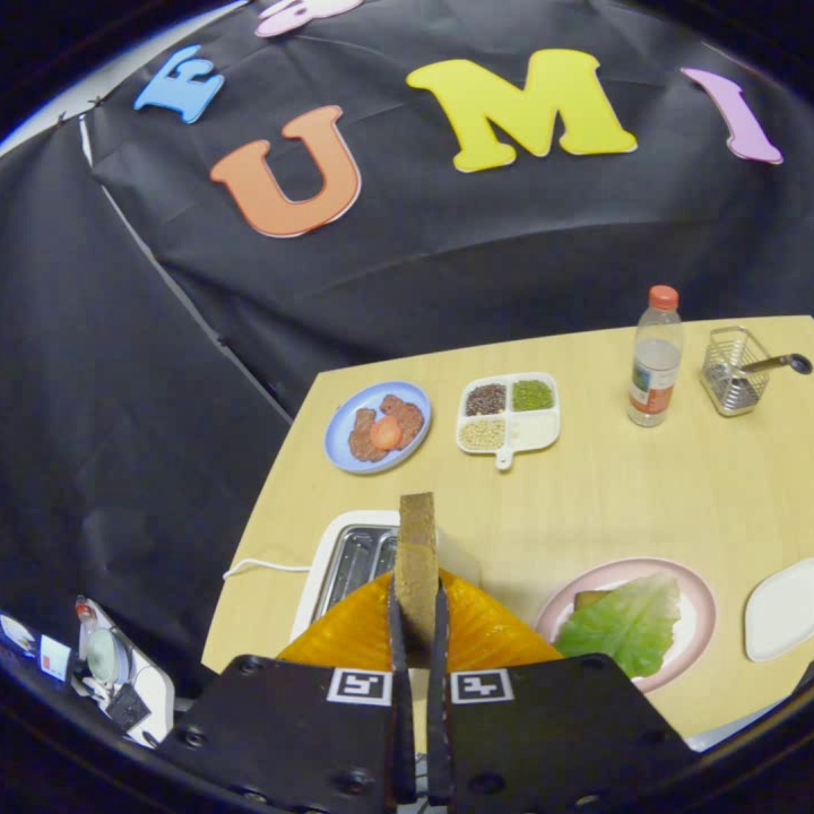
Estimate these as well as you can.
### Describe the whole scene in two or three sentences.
A gripper with orange fingers holds a brown slice that looks like bread above a light wooden table. On the table are a toaster, a blue plate of food, a divided dish, a bottle, a wire basket and a pink-rimmed plate with a leafy green on it. Large colourful letters are attached to the black sheeting behind the table.

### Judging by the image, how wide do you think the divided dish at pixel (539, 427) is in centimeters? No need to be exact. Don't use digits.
sixteen centimetres

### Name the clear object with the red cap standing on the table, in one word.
Bottle

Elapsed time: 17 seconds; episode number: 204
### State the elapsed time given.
The elapsed time is 17 seconds.

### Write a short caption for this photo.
A robotic gripper holds a brown slice over a table set with food and kitchen items.

